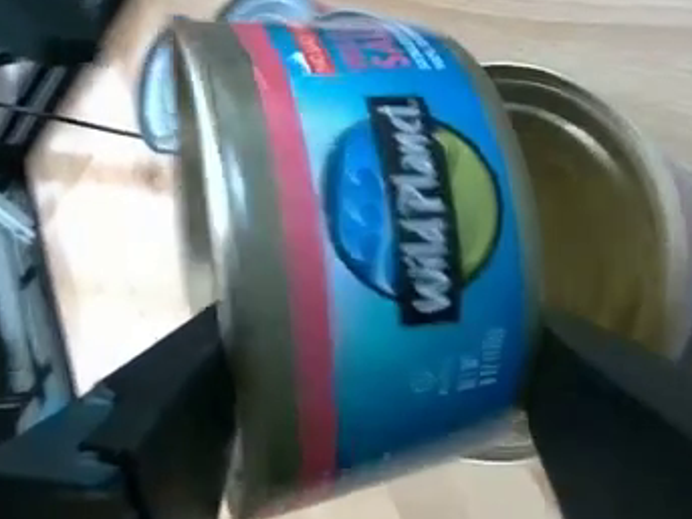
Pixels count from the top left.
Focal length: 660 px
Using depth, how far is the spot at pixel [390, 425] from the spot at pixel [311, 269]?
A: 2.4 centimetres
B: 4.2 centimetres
A
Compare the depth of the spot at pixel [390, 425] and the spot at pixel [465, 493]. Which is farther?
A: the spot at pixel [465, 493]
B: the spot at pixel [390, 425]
A
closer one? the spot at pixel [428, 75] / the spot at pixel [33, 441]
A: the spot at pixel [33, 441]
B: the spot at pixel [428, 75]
A
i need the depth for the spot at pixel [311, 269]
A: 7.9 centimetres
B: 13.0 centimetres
A
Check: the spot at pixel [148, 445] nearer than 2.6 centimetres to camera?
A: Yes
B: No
B
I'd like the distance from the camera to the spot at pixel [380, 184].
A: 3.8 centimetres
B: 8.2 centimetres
B
